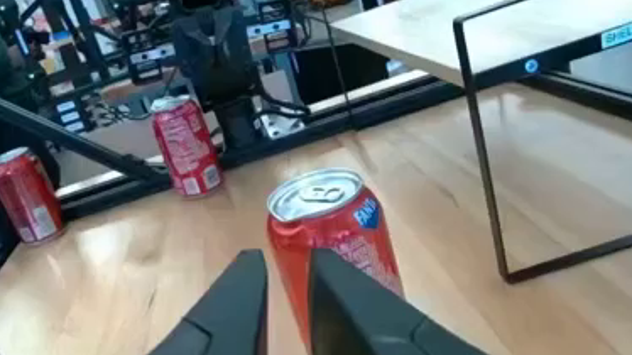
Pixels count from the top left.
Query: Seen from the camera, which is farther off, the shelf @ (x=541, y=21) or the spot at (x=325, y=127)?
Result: the spot at (x=325, y=127)
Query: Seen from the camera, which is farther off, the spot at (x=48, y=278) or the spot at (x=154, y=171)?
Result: the spot at (x=154, y=171)
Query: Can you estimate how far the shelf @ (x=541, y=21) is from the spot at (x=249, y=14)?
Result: ~31.6cm
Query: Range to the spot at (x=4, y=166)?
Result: ~65.6cm
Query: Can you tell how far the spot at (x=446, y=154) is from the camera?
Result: ~61.2cm
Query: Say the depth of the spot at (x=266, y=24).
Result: ~60.8cm
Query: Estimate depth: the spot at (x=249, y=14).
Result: ~60.9cm
